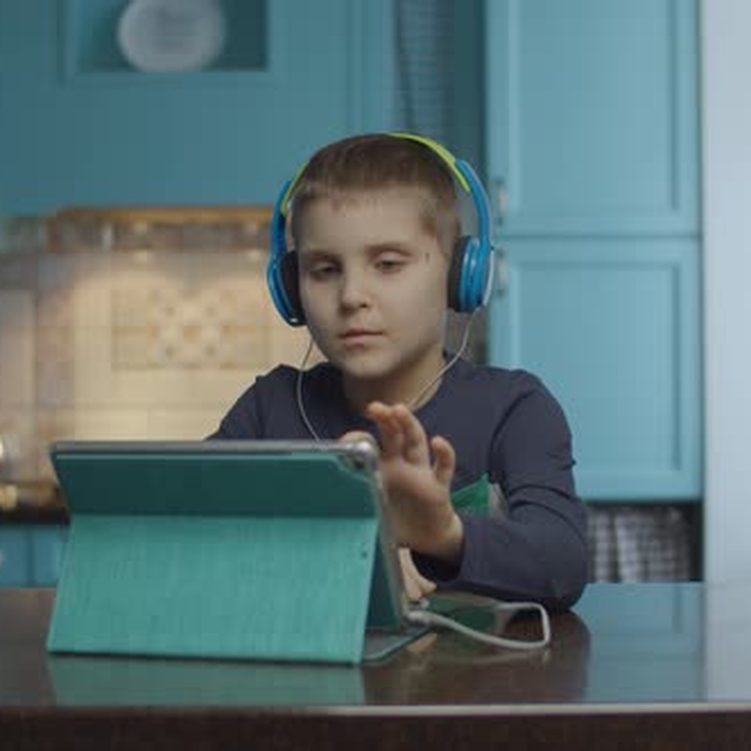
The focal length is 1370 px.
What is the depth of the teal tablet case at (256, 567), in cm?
81.6
